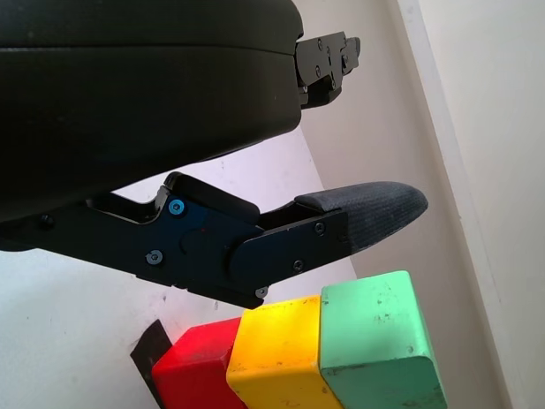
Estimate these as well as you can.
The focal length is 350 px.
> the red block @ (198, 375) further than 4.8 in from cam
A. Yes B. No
A
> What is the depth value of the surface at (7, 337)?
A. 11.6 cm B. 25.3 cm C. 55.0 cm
A
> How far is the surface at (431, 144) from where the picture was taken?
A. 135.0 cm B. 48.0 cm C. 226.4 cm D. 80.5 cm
B
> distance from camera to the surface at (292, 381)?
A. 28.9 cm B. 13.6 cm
B
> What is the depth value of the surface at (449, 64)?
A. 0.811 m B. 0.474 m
B
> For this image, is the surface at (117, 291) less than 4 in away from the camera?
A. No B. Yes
A
